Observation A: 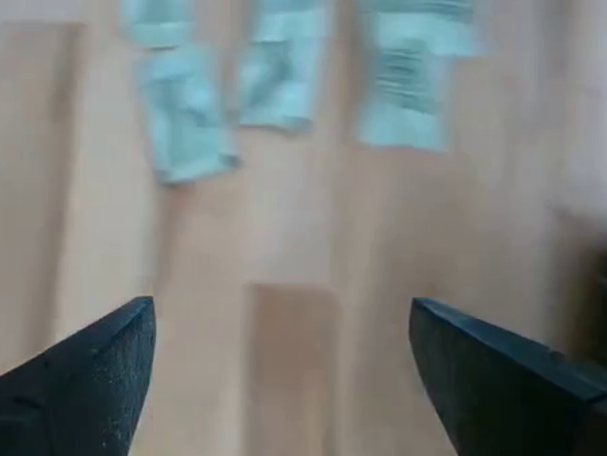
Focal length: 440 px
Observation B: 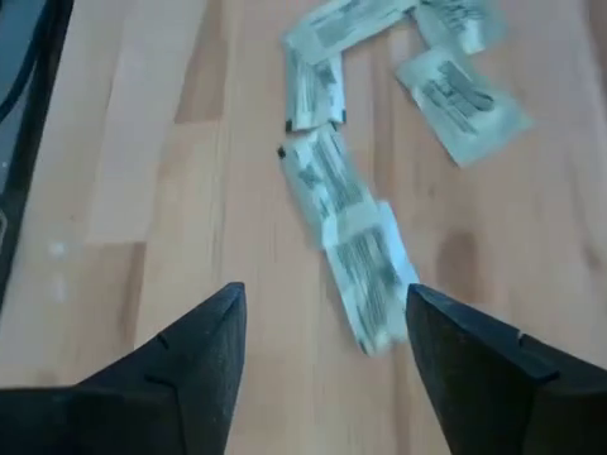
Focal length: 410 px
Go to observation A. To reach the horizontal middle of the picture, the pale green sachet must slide right.
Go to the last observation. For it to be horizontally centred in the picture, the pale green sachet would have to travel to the left.
